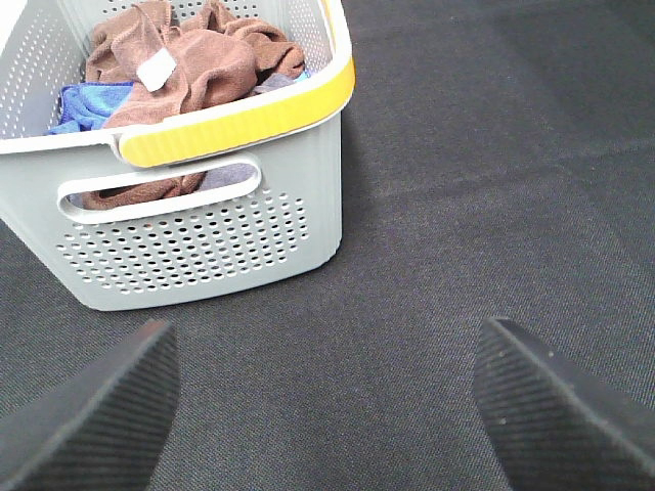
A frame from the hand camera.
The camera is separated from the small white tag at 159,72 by 44.1 cm.
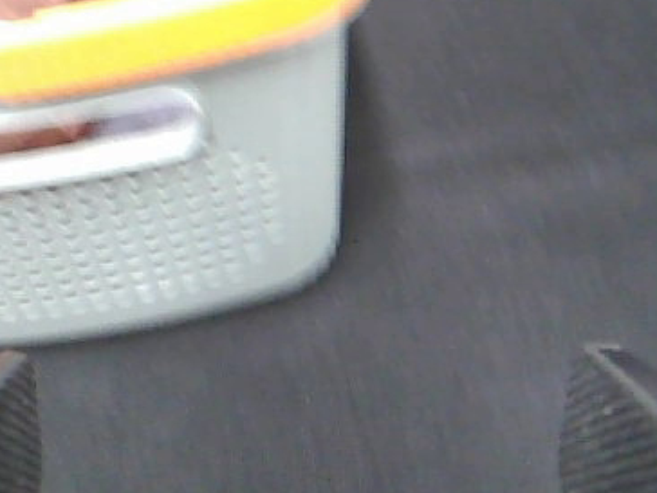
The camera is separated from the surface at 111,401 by 41.2 cm.
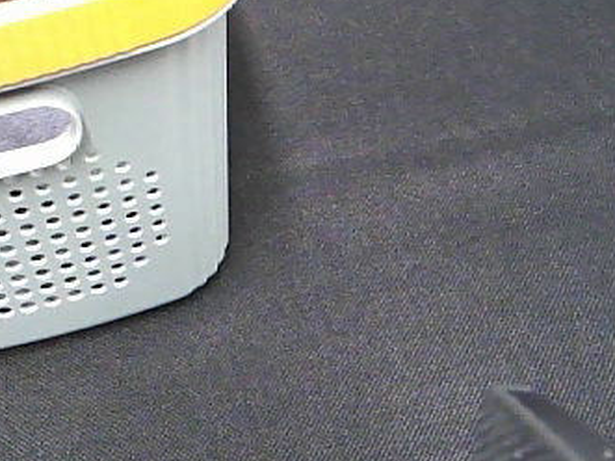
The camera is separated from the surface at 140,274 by 40.0 cm.
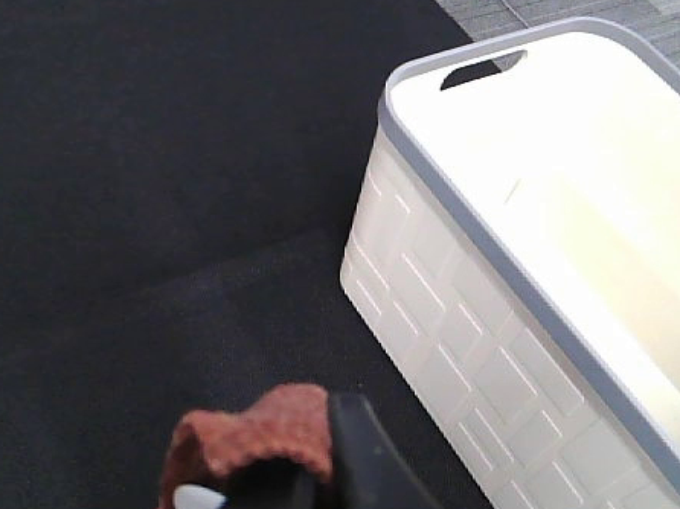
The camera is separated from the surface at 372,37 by 87.6 cm.
